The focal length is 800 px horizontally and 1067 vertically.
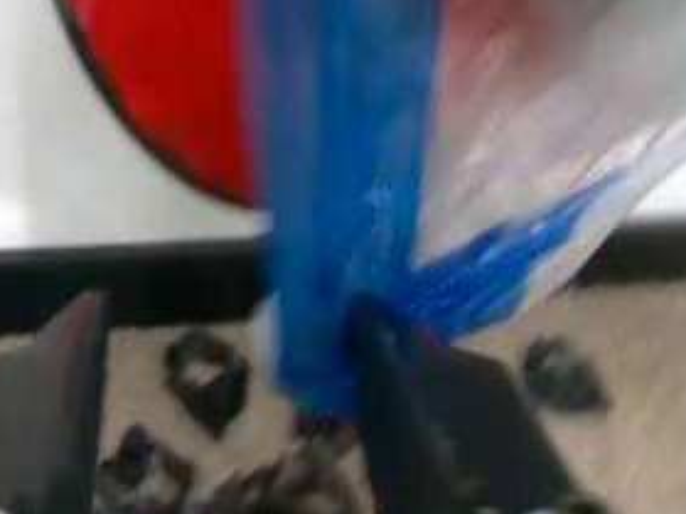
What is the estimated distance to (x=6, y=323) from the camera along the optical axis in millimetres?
482

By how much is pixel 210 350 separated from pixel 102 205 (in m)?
0.107

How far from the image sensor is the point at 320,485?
49.0 cm

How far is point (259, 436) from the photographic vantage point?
0.510 metres

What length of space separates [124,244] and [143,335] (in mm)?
52

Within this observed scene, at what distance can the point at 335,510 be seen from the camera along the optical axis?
0.480 m

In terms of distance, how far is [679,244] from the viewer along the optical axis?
747 mm

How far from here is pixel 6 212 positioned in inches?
18.19

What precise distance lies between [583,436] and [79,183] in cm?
37.3

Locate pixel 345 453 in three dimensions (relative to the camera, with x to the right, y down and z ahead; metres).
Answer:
(0.001, 0.095, 0.518)

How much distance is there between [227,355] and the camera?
0.543 m

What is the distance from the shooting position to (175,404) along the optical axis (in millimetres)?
504

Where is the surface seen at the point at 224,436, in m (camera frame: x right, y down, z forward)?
(-0.075, 0.086, 0.502)

